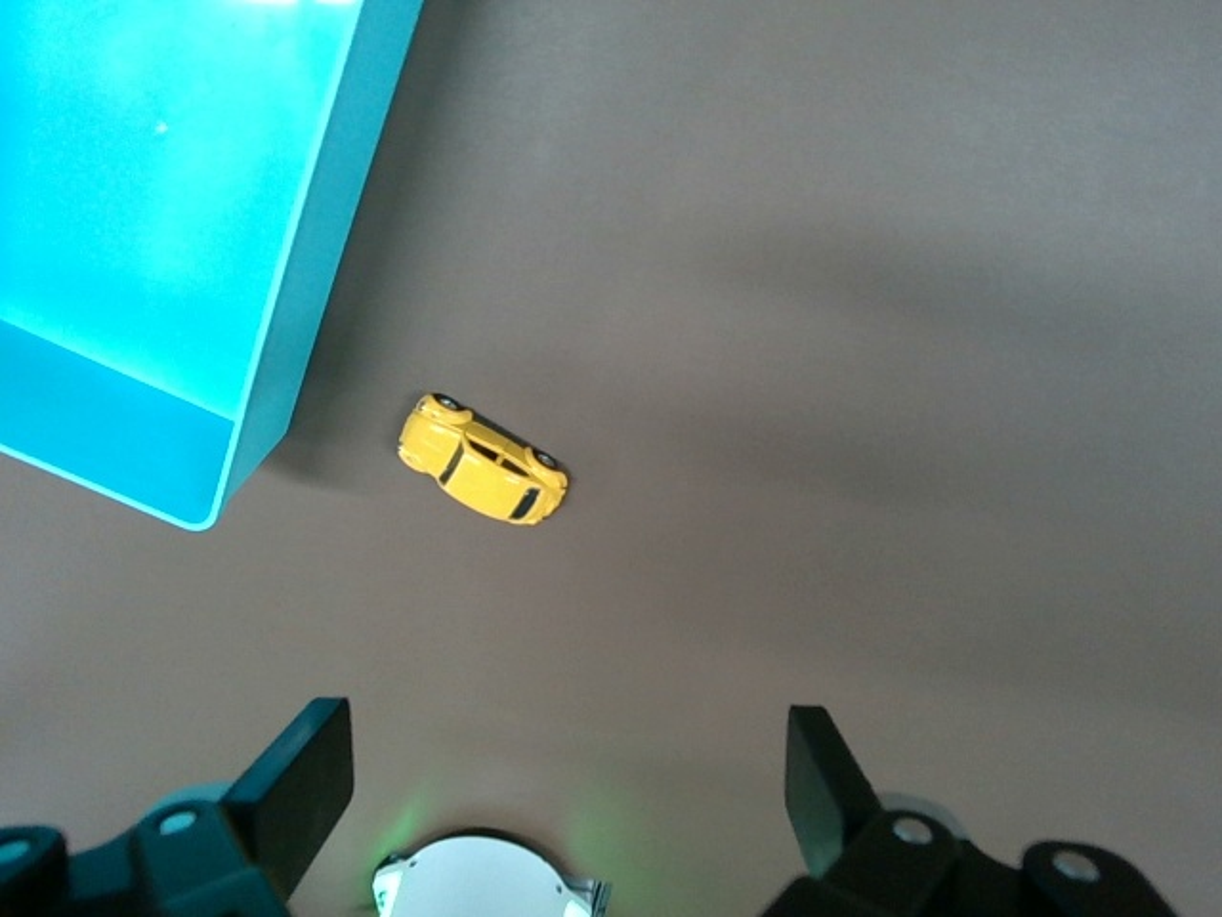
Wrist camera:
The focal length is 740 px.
1. Looking at the yellow beetle car, how wide is it?
(A) 5.0 cm
(B) 7.2 cm
A
2. how long the yellow beetle car is?
(A) 18.0 cm
(B) 10.4 cm
B
3. Report the depth value at the yellow beetle car.
(A) 65.4 cm
(B) 44.1 cm
(C) 20.0 cm
(D) 29.7 cm
B
4. Could you tell me how far apart the yellow beetle car @ x=499, y=476 and the turquoise bin @ x=188, y=142 really are?
(A) 102.3 cm
(B) 50.5 cm
(C) 24.9 cm
(D) 12.3 cm
C
